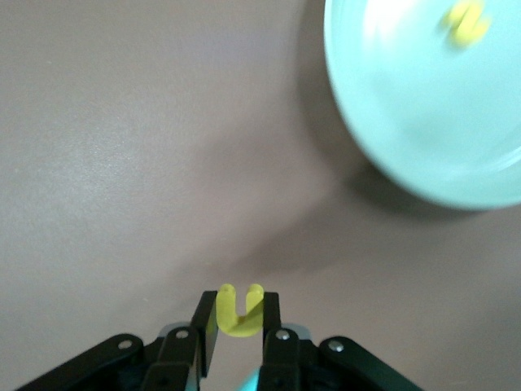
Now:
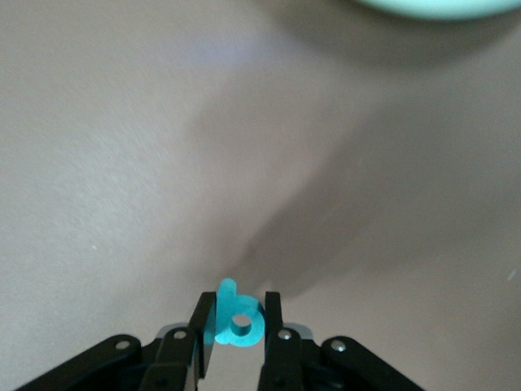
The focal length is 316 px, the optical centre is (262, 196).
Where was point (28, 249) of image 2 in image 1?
[90, 290]
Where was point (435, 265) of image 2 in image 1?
[397, 366]
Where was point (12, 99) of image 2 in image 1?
[117, 177]
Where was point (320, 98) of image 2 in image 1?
[345, 229]
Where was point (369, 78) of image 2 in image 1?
[383, 224]
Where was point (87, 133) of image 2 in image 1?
[166, 214]
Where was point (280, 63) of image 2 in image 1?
[323, 199]
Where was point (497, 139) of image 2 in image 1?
[461, 286]
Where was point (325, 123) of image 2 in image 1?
[344, 248]
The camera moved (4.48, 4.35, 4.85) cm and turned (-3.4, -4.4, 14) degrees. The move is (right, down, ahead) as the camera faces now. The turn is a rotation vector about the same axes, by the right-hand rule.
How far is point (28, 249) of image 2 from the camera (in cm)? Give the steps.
Same point in image 1: (90, 290)
Lens distortion: small
With the camera's turn undone = (90, 290) rotated by (3.4, 4.4, -14) degrees = (147, 301)
Disparity in x = 147 − 28 = 119 px
Pixels from centre = 147 − 262 = -115 px
Depth = (focal length × move right − pixels from centre × move ahead) ÷ disparity = (316 × 4.48 − (-115) × 4.85) ÷ 119 = (1415.68 − (-557.75)) ÷ 119 = 1973.43 ÷ 119 = 16.6 cm
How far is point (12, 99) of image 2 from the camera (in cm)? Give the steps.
Same point in image 1: (117, 177)
Lens distortion: small
With the camera's turn undone = (117, 177) rotated by (3.4, 4.4, -14) degrees = (142, 191)
Disparity in x = 142 − 12 = 130 px
Pixels from centre = 142 − 262 = -120 px
Depth = (focal length × move right − pixels from centre × move ahead) ÷ disparity = (316 × 4.48 − (-120) × 4.85) ÷ 130 = (1415.68 − (-582)) ÷ 130 = 1997.68 ÷ 130 = 15.4 cm
